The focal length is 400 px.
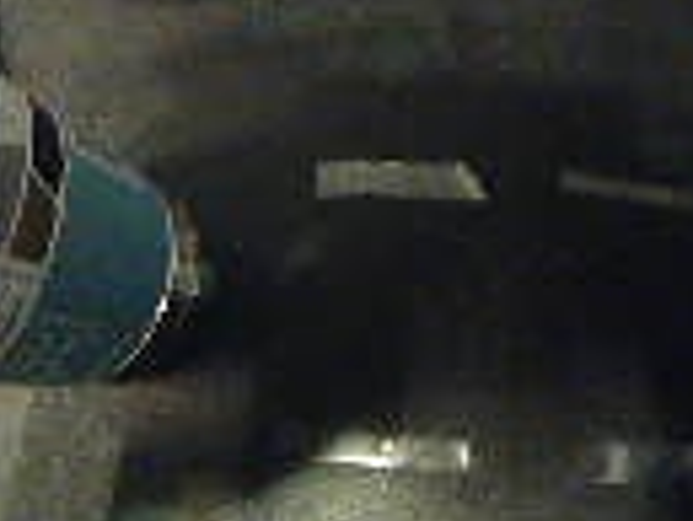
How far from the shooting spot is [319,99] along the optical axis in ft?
0.415

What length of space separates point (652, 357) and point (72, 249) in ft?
0.459

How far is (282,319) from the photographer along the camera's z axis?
0.109m

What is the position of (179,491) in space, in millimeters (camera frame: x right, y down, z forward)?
(-44, 65, 98)

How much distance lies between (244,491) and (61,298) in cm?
7.0

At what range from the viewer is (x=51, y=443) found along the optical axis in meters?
0.103

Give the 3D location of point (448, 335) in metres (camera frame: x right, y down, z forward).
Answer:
(0.026, 0.019, 0.104)

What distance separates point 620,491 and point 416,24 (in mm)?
160

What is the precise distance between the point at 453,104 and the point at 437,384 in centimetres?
8.3

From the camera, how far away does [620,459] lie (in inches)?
3.57

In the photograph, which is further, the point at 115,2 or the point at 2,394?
the point at 115,2

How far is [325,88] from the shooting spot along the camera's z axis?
0.127 m

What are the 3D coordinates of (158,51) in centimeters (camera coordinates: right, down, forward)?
(-7.6, -8.6, 14.2)

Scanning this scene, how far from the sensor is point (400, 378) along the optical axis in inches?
4.01

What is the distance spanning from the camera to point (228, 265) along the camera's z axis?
11.4 centimetres

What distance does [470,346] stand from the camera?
0.103 meters

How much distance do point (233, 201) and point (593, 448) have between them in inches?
4.84

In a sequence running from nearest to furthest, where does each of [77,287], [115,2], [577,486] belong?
[77,287]
[577,486]
[115,2]

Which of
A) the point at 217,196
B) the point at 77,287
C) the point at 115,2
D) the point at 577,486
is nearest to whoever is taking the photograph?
the point at 77,287

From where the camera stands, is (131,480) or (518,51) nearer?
(131,480)

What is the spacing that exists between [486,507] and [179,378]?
0.088 meters

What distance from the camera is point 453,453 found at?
0.315 ft

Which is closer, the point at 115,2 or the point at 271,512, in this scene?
the point at 271,512
